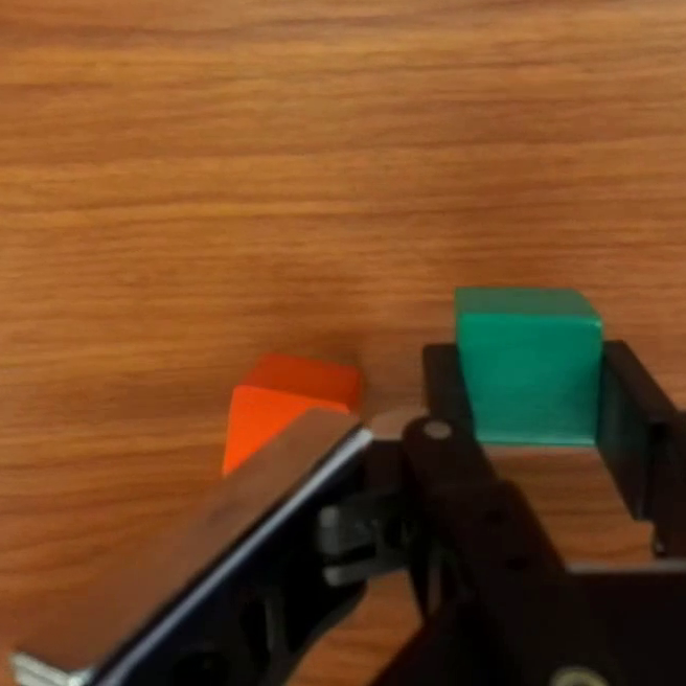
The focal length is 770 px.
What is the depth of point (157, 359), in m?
0.224
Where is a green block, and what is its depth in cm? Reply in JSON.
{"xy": [529, 378], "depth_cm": 16.3}
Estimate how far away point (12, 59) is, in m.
0.207
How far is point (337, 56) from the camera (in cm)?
20.0
